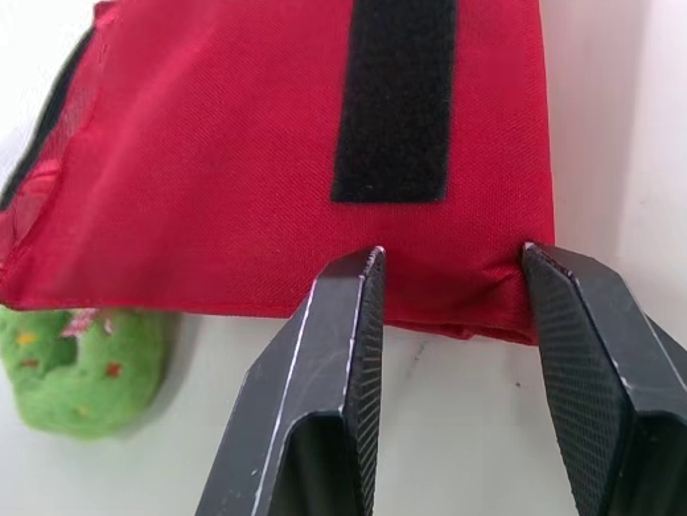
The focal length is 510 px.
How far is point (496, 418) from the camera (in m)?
0.107
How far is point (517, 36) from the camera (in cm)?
11.1
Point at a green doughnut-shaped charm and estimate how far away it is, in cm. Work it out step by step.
Position in the image: (82, 387)
Edges: (78, 437), (79, 332)
Apparent span = sqrt((79 - 78)**2 + (437 - 332)**2) = 105 px
Real span ~ 3.5 cm
Depth = focal length * real span / apparent span = 510 * 3.5 / 105 = 17.0 cm
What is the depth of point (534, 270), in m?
0.090
